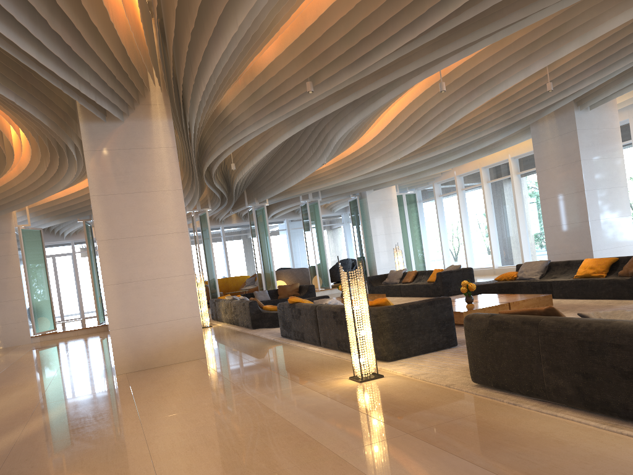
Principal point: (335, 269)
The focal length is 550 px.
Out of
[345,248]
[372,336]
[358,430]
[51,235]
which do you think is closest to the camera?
[358,430]

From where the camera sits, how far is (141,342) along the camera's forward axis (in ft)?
25.4

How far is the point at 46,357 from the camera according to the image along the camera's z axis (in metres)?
11.4

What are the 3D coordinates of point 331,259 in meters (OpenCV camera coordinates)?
(-0.23, -0.49, 27.65)

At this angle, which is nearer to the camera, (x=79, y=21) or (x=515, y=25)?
(x=79, y=21)

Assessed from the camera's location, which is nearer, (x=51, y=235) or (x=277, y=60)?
(x=277, y=60)

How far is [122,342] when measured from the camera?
7.64 m

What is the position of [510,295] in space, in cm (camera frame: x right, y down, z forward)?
(276, 42, 863)

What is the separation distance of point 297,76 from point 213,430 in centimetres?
524

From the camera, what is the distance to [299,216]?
87.0ft

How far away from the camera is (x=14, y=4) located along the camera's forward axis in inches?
185

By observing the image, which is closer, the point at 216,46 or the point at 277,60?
the point at 216,46

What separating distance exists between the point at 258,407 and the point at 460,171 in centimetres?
1551

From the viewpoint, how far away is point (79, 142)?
9457mm

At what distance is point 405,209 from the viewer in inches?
832

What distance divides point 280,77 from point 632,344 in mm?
6194

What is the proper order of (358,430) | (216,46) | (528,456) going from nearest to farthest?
(528,456)
(358,430)
(216,46)

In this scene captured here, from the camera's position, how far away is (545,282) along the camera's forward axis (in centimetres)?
937

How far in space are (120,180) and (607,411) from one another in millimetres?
6775

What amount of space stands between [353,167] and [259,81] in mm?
7637

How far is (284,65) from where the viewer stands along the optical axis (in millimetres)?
7360

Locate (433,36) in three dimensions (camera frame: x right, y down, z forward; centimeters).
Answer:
(111, -264, 623)

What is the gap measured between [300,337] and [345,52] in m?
4.02
